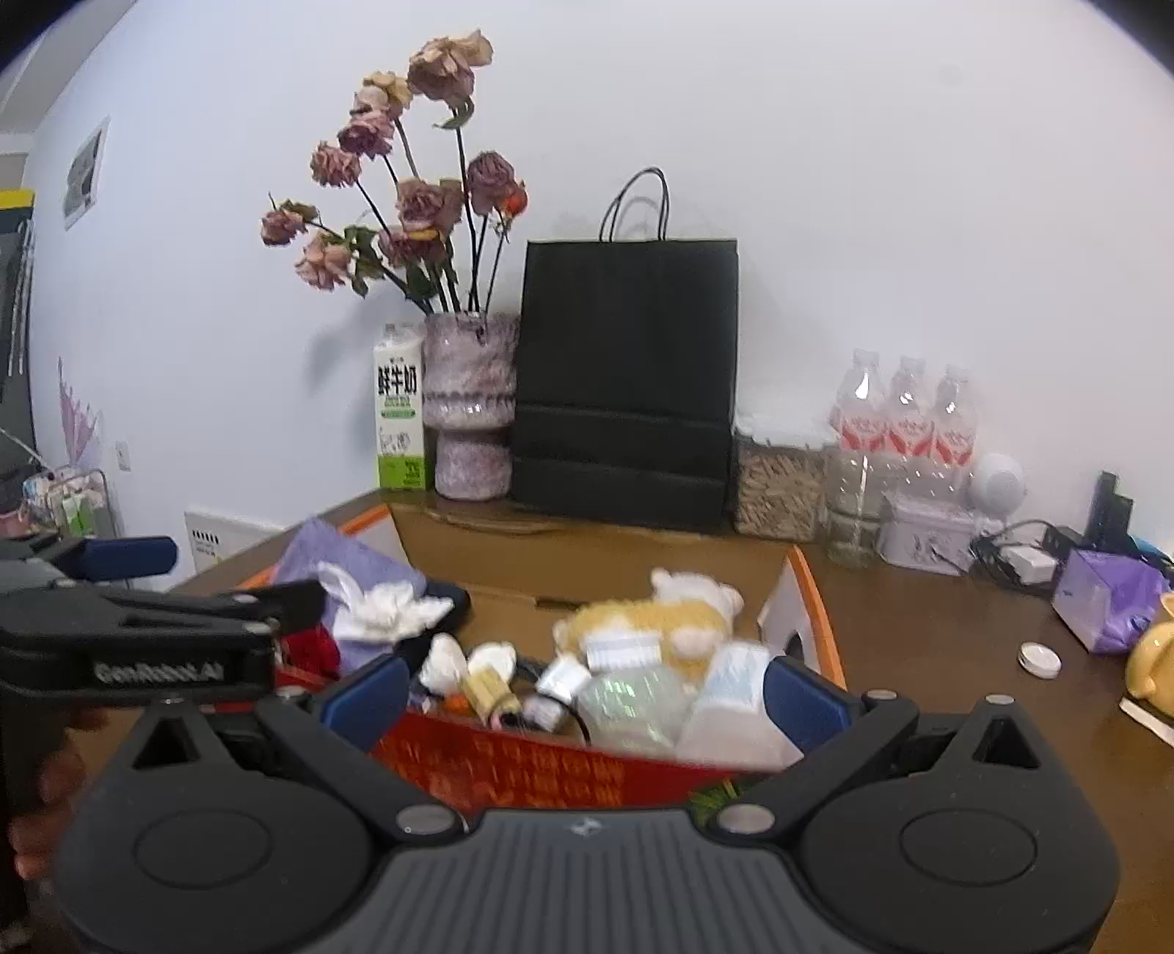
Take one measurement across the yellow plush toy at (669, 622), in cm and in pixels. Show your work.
Actual span ≈ 8.5 cm
Edge pixels: (590, 604), (730, 636)
Span in the image = √((730 - 590)² + (636 - 604)²) = 144 px
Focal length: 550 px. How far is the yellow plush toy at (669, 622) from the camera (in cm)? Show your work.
Distance from the camera = focal length · actual span / span in the image = 550 · 8.5 / 144 = 32.5 cm
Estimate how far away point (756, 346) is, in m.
0.638
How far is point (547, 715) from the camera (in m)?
0.246
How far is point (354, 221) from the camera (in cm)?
74.1
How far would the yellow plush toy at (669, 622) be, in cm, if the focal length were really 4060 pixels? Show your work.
Distance from the camera = focal length · actual span / span in the image = 4060 · 8.5 / 144 = 239.7 cm
